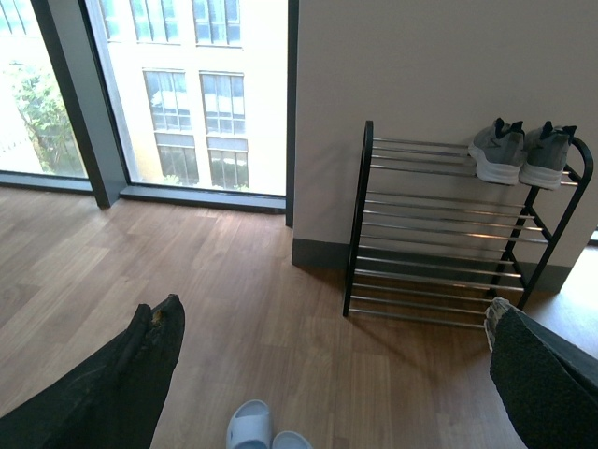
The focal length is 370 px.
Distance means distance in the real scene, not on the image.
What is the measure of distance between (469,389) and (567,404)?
926mm

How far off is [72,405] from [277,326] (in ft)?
3.185

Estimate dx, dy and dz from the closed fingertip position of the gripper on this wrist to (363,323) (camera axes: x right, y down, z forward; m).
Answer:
(0.166, 0.234, 0.909)

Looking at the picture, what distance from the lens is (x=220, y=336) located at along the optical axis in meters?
0.980

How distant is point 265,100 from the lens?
1403 mm

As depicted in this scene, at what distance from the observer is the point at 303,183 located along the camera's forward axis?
3.415 ft

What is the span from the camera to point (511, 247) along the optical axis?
108.3 cm

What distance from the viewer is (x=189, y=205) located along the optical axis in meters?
1.551

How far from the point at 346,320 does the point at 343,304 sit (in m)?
0.062

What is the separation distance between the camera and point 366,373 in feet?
2.921

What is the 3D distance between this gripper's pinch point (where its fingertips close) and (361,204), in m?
0.770

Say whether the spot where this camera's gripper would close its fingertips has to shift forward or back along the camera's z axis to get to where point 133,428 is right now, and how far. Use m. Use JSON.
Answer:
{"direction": "back", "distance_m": 0.025}

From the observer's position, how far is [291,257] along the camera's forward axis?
124.8cm

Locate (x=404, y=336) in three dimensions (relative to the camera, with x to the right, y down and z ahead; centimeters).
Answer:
(27.8, 28.2, 98.0)

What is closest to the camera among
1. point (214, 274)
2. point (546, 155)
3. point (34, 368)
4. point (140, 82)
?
point (546, 155)

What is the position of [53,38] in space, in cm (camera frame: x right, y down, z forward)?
(-82.0, -63.6, 123.7)

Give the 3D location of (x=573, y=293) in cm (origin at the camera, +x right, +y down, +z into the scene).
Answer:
(81.2, 19.0, 109.1)

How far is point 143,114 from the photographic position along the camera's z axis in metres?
1.536

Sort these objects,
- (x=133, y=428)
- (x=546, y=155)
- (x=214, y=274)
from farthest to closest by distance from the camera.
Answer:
(x=214, y=274), (x=546, y=155), (x=133, y=428)

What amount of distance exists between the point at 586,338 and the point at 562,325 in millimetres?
58

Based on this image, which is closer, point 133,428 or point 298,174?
point 133,428

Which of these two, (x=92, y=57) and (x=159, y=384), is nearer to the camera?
(x=159, y=384)

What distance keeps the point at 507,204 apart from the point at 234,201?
3.225 ft

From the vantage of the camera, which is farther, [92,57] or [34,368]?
[92,57]

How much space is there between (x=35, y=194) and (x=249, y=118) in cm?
102.3

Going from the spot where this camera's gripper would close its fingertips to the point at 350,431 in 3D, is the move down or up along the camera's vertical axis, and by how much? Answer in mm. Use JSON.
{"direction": "down", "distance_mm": 408}

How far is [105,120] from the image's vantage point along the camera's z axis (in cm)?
148.7
